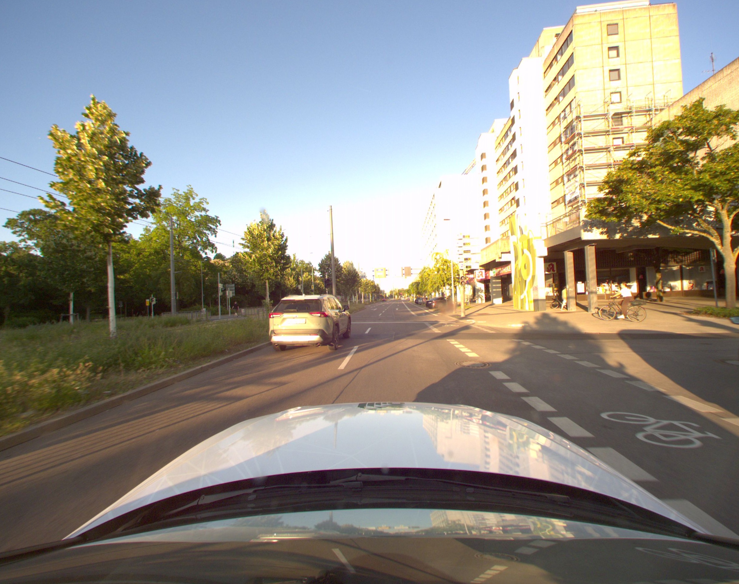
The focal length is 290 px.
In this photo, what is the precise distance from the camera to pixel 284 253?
53.4 feet

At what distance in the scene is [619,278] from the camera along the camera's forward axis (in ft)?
102

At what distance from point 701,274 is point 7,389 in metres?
40.4

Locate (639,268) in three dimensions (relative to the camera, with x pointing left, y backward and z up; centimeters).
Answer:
(-2568, -2664, 218)

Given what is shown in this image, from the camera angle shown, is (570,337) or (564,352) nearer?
(564,352)

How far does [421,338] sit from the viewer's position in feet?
34.2

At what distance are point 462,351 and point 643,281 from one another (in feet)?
99.6

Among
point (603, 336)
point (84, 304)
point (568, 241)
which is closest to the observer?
point (603, 336)

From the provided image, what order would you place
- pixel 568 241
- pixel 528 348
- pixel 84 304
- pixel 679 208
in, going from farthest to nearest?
pixel 84 304, pixel 568 241, pixel 679 208, pixel 528 348

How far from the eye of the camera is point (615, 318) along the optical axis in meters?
13.2

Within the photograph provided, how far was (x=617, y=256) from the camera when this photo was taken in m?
26.8

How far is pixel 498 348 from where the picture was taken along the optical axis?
787 centimetres

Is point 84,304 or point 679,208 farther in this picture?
point 84,304

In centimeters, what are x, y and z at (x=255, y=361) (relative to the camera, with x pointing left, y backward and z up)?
(279, -714, -169)

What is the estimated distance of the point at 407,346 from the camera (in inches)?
342

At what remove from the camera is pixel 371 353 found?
779cm

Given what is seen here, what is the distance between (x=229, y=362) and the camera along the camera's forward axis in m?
7.05

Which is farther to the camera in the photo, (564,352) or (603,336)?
(603,336)

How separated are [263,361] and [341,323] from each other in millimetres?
2854

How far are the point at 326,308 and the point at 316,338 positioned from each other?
0.98 m

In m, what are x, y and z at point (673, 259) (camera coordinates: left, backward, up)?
(-28.57, -26.24, 3.03)

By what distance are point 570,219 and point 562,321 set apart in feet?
26.0

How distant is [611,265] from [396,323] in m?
23.8
